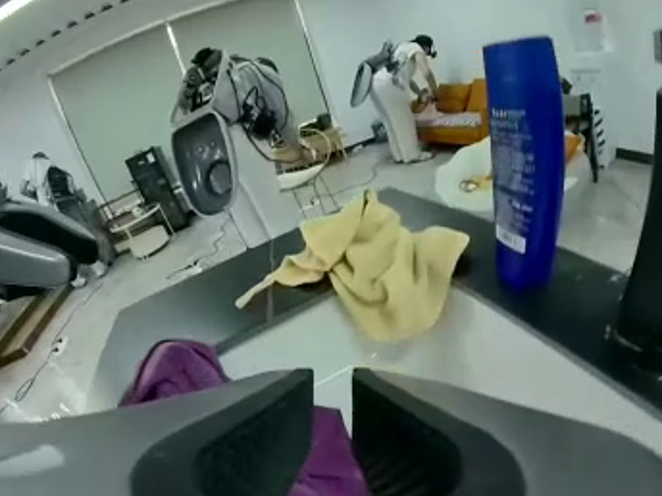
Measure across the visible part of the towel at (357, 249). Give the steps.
Physical span ≈ 12.5 cm
Edges: (344, 305), (372, 191)
Apparent span = sqrt((372 - 344)^2 + (305 - 191)^2) = 117 px
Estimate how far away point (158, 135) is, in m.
3.662
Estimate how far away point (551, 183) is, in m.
0.170
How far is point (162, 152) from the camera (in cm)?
355.0
